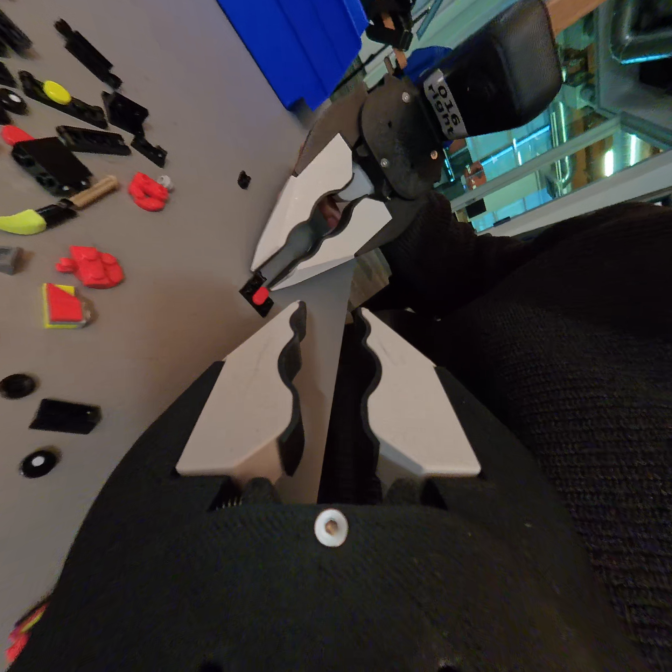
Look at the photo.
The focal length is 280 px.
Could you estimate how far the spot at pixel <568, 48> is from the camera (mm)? About 3567 mm.
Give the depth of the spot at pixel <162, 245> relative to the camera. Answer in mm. About 149 mm.
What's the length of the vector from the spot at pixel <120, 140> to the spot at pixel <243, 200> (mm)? About 83 mm.
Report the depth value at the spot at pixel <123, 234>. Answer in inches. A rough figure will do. About 5 in.
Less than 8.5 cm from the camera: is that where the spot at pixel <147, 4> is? No.
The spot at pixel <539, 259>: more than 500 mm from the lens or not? No.
